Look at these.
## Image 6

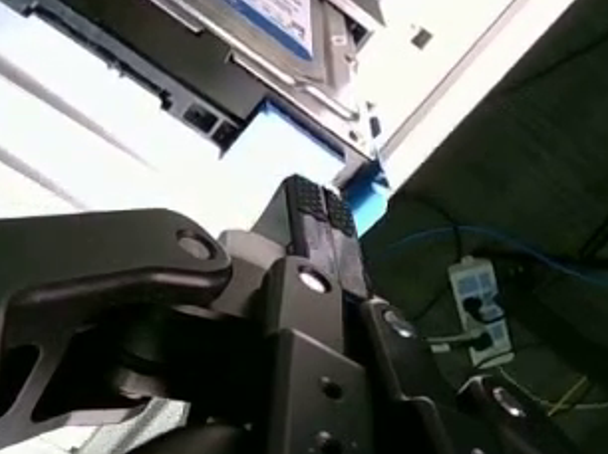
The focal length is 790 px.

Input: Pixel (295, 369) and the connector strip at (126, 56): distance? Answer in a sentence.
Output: I get 12.3 cm.
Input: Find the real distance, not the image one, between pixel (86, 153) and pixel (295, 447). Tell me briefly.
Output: Best guess: 31.6 cm.
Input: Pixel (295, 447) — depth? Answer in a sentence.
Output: The camera is 8.0 cm from pixel (295, 447).
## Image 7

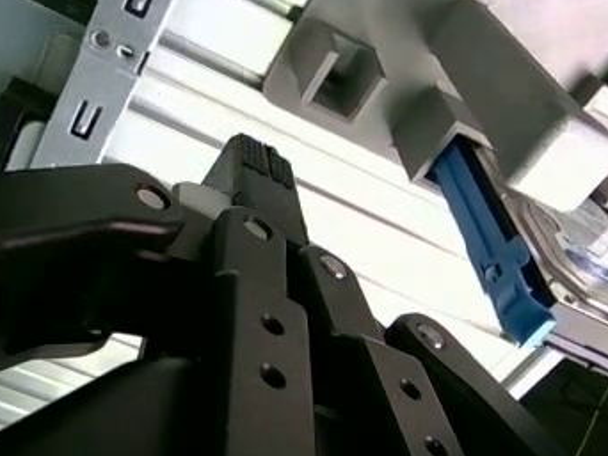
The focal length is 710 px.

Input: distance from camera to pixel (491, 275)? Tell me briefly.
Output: Looks like 27.9 cm.
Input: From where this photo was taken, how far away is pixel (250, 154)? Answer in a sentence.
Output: It's roughly 15.6 cm from the lens.
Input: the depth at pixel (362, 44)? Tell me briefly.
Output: Depth: 34.7 cm.
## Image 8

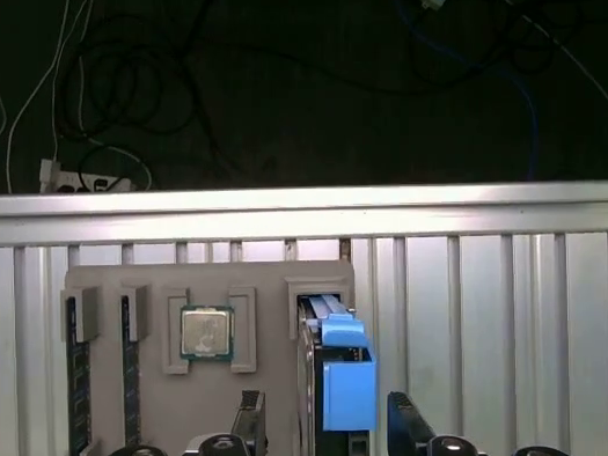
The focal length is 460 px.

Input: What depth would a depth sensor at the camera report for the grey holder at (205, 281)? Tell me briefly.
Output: Roughly 32.3 cm from the viewpoint.
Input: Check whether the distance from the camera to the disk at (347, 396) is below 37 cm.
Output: Yep.
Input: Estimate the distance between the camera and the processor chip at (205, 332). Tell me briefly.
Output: Somewhere near 31.2 cm.
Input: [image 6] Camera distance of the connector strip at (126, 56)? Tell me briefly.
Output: 19.2 cm from the camera.
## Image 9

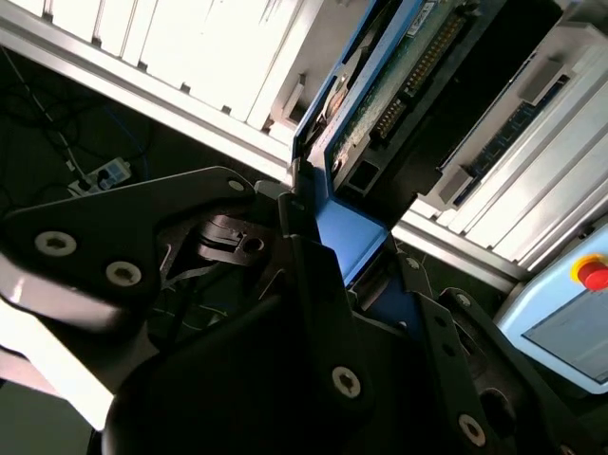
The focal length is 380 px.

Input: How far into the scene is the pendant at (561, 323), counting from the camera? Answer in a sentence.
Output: The pendant at (561, 323) sits about 42.9 cm away.
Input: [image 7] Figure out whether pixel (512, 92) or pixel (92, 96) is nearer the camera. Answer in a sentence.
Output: The nearer one is pixel (92, 96).
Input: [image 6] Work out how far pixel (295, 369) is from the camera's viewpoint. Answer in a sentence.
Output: It's 9.3 cm away.
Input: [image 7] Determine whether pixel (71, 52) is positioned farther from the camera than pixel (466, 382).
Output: Yep.
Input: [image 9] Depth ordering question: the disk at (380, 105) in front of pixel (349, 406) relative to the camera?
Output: Nope.
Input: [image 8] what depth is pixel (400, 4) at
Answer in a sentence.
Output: Its depth is about 116.9 cm.
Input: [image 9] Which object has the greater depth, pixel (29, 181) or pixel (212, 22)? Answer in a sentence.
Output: My answer is pixel (29, 181).
